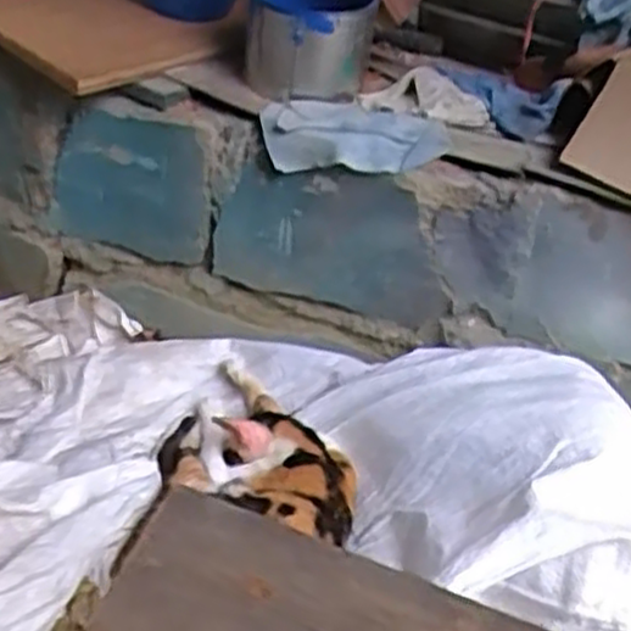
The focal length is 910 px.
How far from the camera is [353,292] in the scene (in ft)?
3.653

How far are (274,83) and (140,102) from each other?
0.541ft

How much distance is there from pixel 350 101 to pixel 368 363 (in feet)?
1.053

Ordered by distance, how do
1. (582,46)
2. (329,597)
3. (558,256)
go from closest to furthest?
(329,597), (558,256), (582,46)

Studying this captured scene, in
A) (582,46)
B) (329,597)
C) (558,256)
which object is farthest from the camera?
(582,46)

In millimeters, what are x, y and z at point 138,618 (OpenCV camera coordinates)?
(-46, 79, 233)

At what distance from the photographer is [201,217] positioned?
44.86 inches

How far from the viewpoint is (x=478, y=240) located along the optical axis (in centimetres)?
103.8

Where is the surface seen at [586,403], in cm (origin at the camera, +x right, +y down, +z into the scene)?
(27.3, 8.9, 92.5)

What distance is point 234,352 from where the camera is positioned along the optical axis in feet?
3.912

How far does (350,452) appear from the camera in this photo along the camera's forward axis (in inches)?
40.94

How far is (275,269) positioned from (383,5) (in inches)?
13.98

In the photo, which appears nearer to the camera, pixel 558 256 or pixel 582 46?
pixel 558 256

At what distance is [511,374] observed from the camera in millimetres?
997

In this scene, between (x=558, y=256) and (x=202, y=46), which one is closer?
(x=558, y=256)

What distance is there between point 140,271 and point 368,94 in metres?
0.377

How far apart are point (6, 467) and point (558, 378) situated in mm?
606

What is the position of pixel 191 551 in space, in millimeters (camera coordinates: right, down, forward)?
(-34, 65, 246)

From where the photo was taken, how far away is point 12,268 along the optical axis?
4.247 feet

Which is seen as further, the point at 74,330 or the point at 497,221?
the point at 74,330

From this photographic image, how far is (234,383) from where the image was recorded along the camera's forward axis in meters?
1.161

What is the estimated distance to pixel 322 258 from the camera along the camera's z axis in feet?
3.634

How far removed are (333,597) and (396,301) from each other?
2.856 ft
